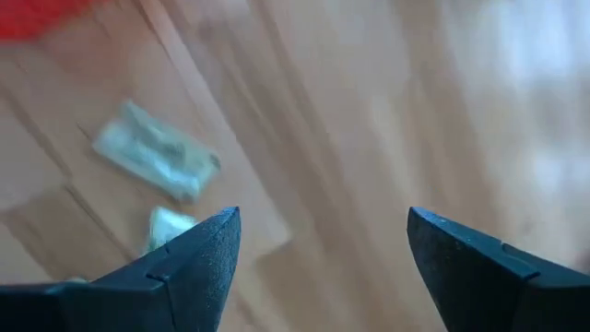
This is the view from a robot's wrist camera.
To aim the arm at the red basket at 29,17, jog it 14.2 centimetres left and 7.3 centimetres up.
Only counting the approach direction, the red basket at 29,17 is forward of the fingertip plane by 6.7 centimetres.
